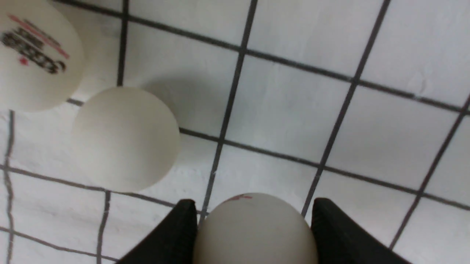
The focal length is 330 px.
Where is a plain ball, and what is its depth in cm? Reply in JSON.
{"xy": [125, 130], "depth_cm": 11.3}
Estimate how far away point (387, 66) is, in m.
0.131
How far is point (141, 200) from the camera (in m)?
0.159
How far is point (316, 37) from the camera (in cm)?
12.9
